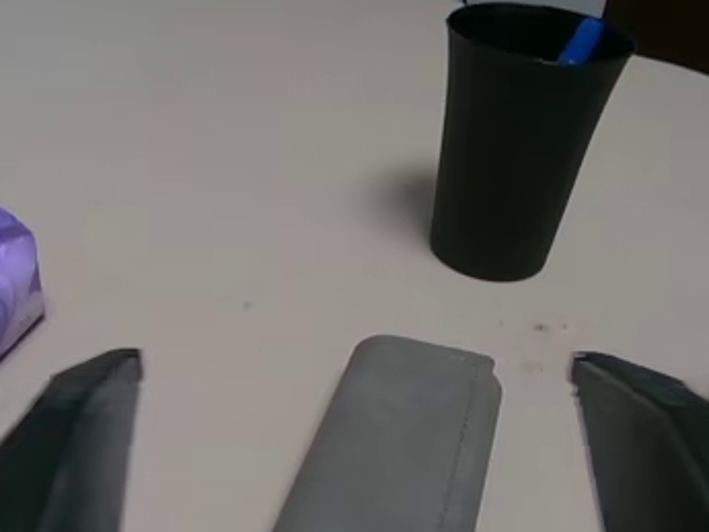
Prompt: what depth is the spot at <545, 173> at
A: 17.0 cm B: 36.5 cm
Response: B

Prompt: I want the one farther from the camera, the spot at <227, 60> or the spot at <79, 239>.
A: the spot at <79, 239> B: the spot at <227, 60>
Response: B

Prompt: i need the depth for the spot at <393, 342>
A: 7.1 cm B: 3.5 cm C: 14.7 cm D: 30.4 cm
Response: D

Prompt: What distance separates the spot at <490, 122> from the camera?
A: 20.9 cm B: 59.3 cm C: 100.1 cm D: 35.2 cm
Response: D

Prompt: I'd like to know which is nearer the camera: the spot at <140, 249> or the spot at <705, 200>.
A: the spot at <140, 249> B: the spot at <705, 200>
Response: A

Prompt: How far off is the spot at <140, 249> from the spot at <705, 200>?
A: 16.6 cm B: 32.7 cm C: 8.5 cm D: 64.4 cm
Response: B

